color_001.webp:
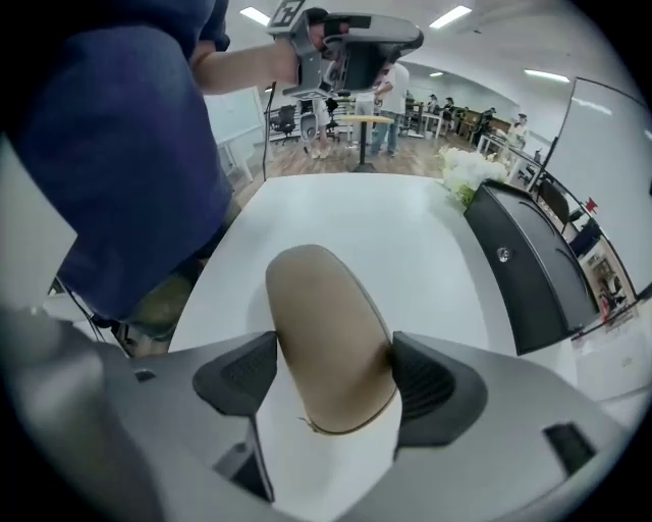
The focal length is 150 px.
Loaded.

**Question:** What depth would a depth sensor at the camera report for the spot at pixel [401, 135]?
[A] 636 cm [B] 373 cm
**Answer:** B

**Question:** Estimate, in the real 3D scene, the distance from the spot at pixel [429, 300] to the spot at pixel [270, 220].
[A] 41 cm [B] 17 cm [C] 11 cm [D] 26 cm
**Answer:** D

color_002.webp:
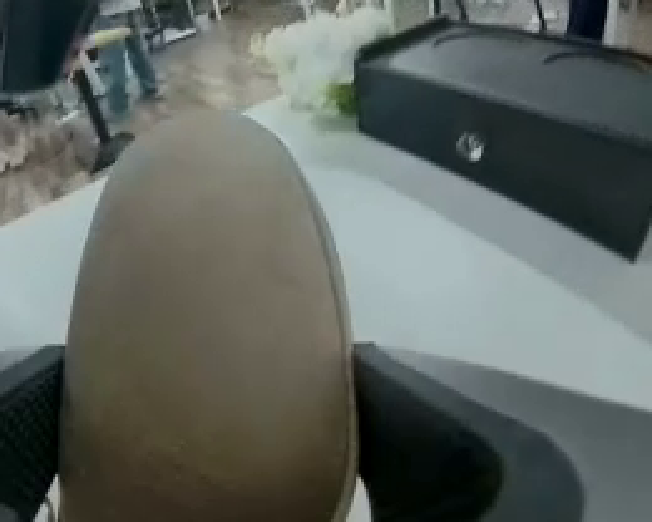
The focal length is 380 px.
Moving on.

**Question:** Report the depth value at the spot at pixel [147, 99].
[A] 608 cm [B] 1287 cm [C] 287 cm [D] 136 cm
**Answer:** C

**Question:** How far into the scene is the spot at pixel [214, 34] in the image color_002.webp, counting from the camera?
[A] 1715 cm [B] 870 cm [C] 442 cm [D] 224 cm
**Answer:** C

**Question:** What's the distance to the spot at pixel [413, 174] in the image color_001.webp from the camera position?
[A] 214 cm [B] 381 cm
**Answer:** A

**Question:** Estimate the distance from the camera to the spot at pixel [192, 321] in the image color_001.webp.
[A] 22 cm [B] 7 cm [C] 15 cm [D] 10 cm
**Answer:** C

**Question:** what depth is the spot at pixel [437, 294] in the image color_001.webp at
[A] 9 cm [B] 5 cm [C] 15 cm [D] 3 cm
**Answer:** C

